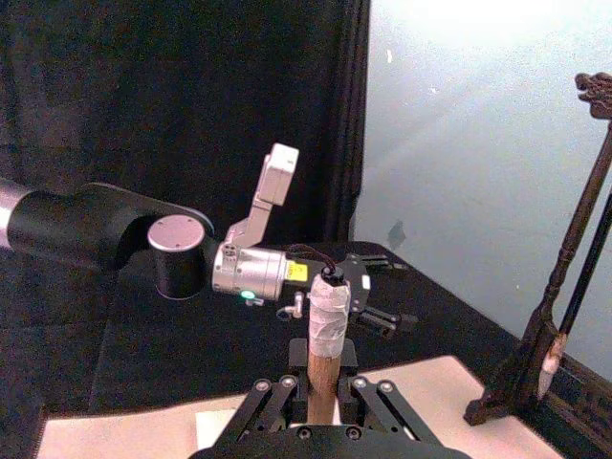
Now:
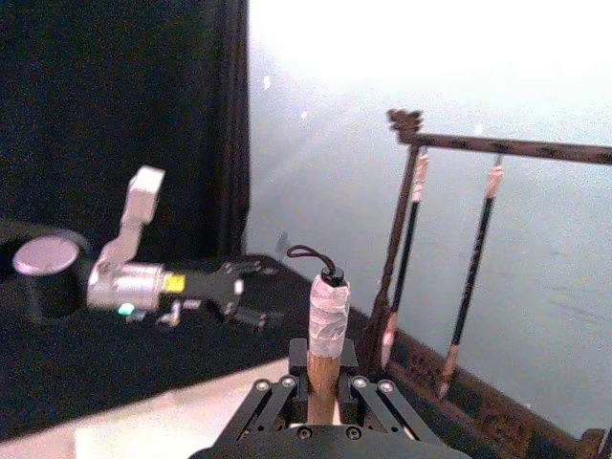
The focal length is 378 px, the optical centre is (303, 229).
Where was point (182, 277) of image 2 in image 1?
[305, 267]
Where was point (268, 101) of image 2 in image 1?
[389, 78]
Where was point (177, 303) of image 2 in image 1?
[299, 295]
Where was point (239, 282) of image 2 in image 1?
[366, 277]
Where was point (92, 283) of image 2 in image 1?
[217, 265]
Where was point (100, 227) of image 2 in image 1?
[217, 206]
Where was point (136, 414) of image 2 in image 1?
hidden
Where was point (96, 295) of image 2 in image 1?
[220, 279]
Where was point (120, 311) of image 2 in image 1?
[241, 297]
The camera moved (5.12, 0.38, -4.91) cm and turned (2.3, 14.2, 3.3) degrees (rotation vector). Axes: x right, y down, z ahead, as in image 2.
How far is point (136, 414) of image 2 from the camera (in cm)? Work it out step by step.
In image 1: hidden, so can't triangulate
Depth: about 43.0 cm
